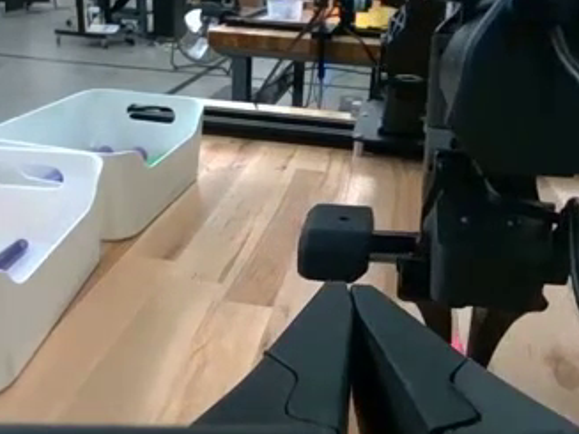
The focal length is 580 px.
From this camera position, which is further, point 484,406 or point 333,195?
point 333,195

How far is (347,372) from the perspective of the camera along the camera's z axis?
7.1 cm

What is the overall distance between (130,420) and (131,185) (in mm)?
218

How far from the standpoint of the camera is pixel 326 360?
7.3cm

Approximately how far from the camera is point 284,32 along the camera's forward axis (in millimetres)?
1756

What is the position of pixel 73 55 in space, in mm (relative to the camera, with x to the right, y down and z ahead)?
(-1805, -1350, 4835)

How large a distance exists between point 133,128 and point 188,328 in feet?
1.078

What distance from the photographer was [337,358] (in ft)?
0.240

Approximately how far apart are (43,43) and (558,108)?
5.159 m

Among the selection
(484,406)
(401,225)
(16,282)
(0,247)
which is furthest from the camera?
(401,225)

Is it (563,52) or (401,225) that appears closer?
(563,52)

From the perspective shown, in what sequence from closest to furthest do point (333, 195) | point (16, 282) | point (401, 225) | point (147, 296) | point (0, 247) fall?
1. point (16, 282)
2. point (147, 296)
3. point (0, 247)
4. point (401, 225)
5. point (333, 195)

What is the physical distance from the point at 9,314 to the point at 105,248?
0.167m

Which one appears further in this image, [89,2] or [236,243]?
[89,2]

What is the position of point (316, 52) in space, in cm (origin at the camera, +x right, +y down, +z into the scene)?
(8.1, -49.6, 172.6)

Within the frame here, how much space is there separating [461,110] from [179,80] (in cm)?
418.4

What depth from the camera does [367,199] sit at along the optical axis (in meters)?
0.599

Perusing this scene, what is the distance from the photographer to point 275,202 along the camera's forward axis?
1.897 ft

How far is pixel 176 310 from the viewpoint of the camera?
40.5 cm

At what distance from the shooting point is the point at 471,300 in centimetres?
25.3

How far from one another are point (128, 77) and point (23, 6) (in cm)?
153.4

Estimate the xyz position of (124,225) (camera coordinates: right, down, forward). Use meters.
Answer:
(-0.138, 0.007, 0.487)

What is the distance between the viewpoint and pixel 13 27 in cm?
511.4
